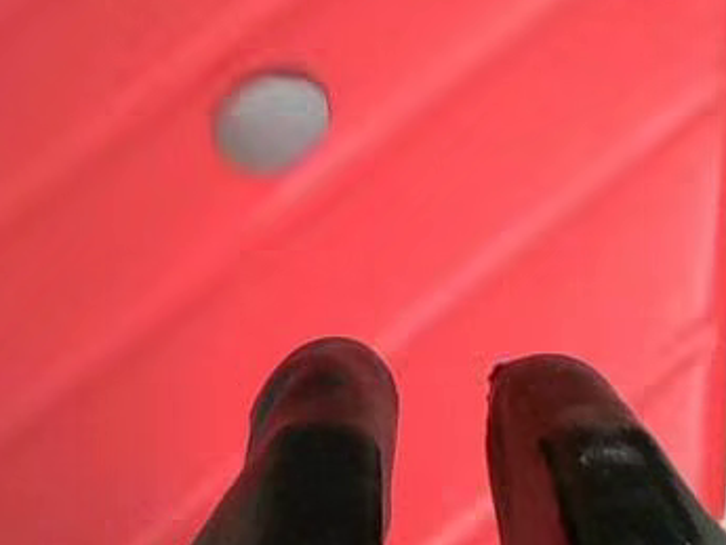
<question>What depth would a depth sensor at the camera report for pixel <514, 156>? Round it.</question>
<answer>9 inches</answer>
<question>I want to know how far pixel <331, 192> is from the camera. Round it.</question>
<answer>9 inches</answer>
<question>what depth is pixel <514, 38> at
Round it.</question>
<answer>9 inches</answer>
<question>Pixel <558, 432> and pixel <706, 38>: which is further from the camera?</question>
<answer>Pixel <706, 38></answer>
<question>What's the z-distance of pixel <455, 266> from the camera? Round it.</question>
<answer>8 inches</answer>
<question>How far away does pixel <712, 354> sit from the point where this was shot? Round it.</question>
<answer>8 inches</answer>
